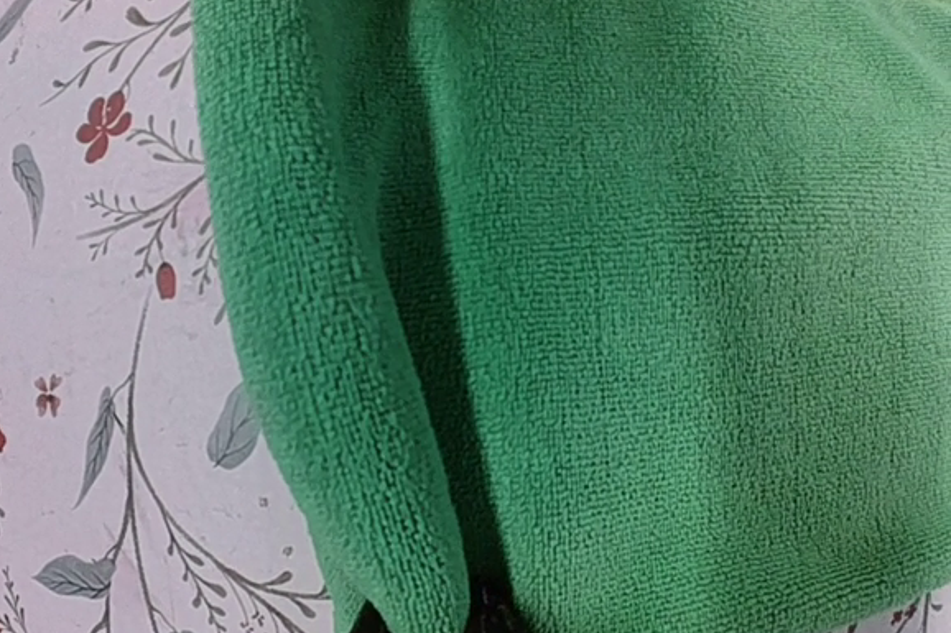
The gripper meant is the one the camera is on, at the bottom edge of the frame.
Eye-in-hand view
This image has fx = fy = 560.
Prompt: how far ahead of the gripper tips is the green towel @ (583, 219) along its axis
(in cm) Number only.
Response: 2.8

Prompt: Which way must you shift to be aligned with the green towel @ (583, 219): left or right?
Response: right

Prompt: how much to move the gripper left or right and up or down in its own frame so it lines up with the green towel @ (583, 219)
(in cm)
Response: right by 2.5, up by 6.3

